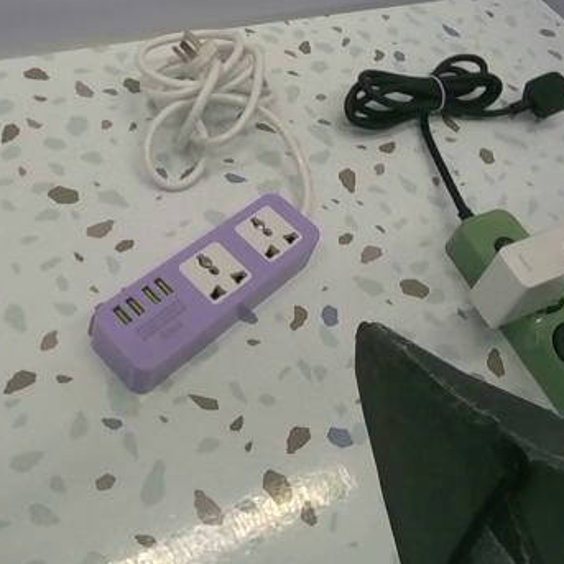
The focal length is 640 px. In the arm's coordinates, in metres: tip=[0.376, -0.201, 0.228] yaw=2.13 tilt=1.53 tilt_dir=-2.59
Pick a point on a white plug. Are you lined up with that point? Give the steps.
White plug: at (533, 270)
Going straight down, the gripper lands at: (117, 556)
Offset right in the image ≈ 0.219 m
Offset up in the image ≈ 0.135 m
Image right, in the arm's axes = (cos(yaw), sin(yaw)) = (cos(2.13), sin(2.13)) = (-0.531, 0.848)
Image up, in the arm's axes = (-sin(yaw), cos(yaw)) = (-0.848, -0.531)
Move = offset right × image right + offset up × image up = 0.219 × (-0.531, 0.848) + 0.135 × (-0.848, -0.531) = (-0.231, 0.114) m
Target = tip + move = (0.376, -0.201) + (-0.231, 0.114) = (0.145, -0.087) m
Length of the move = √((-0.231)² + 0.114²) = 0.258 m
Lined up (within 0.02 m)? 0.258 ≥ 0.02, so no
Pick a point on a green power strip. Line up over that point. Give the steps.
Green power strip: at (479, 237)
Going straight down, the gripper lands at: (117, 556)
Offset right in the image ≈ 0.233 m
Offset up in the image ≈ 0.203 m
Image right, in the arm's axes = (cos(yaw), sin(yaw)) = (cos(2.13), sin(2.13)) = (-0.531, 0.848)
Image up, in the arm's axes = (-sin(yaw), cos(yaw)) = (-0.848, -0.531)
Move = offset right × image right + offset up × image up = 0.233 × (-0.531, 0.848) + 0.203 × (-0.848, -0.531) = (-0.296, 0.090) m
Target = tip + move = (0.376, -0.201) + (-0.296, 0.090) = (0.080, -0.111) m
Length of the move = √((-0.296)² + 0.090²) = 0.309 m
Already lined up (within 0.02 m)? 0.309 ≥ 0.02, so no
